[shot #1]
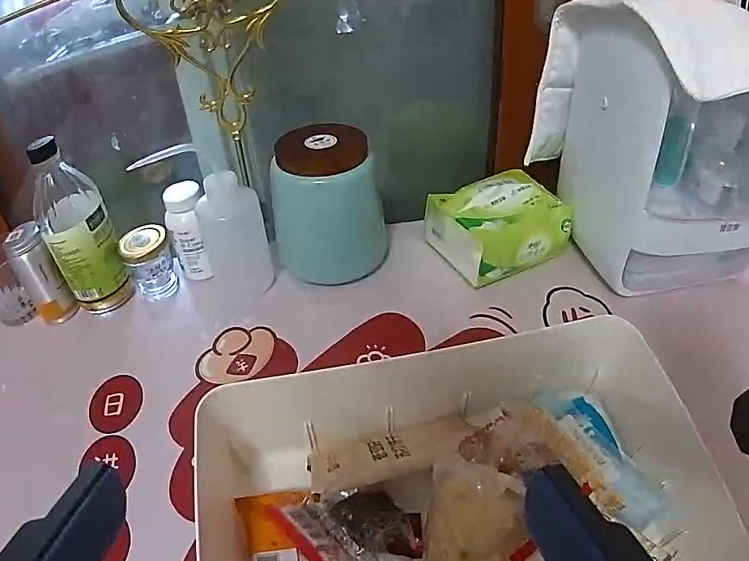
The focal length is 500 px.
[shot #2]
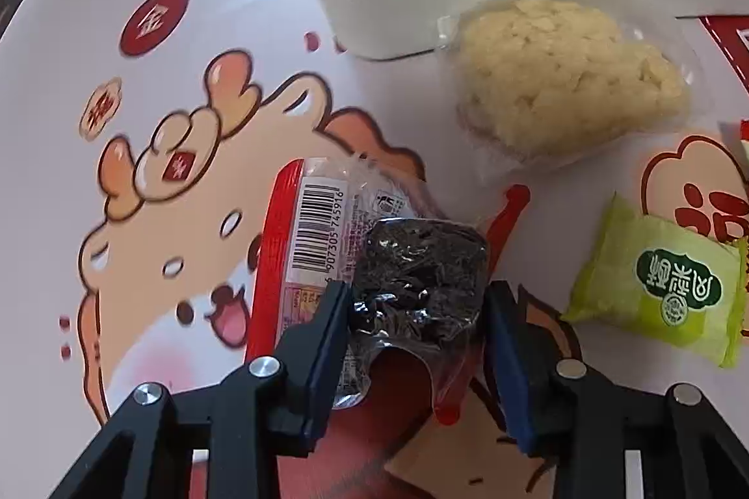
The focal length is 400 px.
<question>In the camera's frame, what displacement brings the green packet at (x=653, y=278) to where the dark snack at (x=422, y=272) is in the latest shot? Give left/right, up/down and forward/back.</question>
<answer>left by 0.075 m, up by 0.004 m, forward by 0.007 m</answer>
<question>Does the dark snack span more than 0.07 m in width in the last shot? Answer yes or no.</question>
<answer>no</answer>
